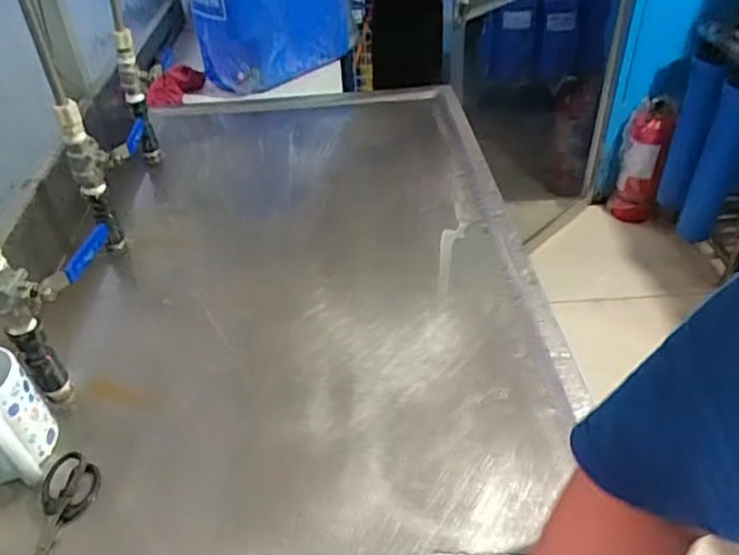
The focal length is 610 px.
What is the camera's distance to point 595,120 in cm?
229.6

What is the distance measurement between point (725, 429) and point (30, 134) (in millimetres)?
893

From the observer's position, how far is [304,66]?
1.316 metres

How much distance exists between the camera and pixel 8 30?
2.464ft

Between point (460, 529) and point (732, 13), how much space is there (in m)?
1.911

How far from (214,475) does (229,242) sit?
0.610 m

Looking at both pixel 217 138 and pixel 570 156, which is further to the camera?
pixel 570 156

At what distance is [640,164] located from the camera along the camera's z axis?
2187 mm

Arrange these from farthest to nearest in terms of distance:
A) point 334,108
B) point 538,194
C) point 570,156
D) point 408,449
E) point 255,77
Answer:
1. point 538,194
2. point 570,156
3. point 255,77
4. point 334,108
5. point 408,449

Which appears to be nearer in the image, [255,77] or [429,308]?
[429,308]

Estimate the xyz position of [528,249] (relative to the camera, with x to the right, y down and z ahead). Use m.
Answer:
(0.557, -0.097, 2.127)

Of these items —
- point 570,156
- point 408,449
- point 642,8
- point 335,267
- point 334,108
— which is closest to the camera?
point 408,449

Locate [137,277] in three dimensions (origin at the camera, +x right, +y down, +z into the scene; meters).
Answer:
(-0.317, -0.001, 0.828)

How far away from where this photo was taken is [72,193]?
2.670 ft

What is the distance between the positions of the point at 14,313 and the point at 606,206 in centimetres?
223.2

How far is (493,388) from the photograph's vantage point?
2.043 ft

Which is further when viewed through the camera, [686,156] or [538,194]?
[538,194]

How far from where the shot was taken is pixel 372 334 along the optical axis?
0.683m

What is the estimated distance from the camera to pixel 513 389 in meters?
0.619

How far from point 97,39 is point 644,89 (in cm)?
189.0

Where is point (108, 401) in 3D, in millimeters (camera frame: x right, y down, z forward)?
(-270, 128, 626)

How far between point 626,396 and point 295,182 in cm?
110.4

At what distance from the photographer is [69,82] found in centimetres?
101.8
